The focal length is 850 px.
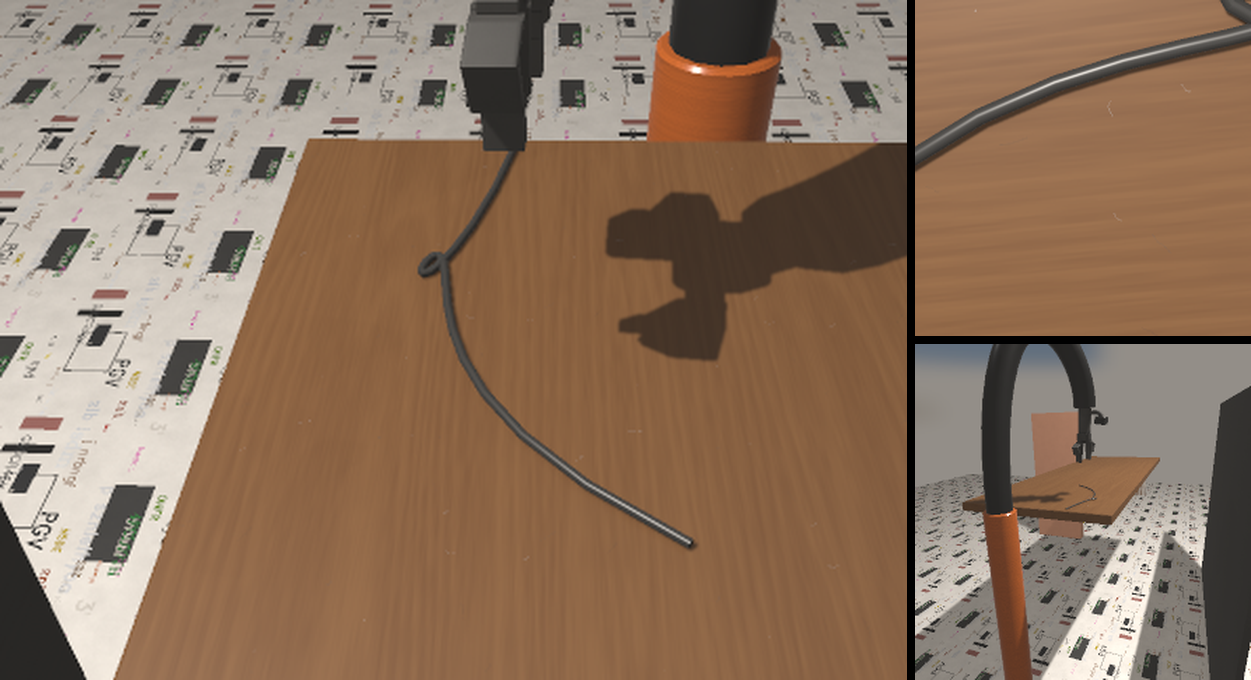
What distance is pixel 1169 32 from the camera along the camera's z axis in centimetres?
23.3

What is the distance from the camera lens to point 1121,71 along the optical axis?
23.2 cm

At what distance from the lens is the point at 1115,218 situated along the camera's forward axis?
246mm

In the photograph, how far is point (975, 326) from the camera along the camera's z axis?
256 mm

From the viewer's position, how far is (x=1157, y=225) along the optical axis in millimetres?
246
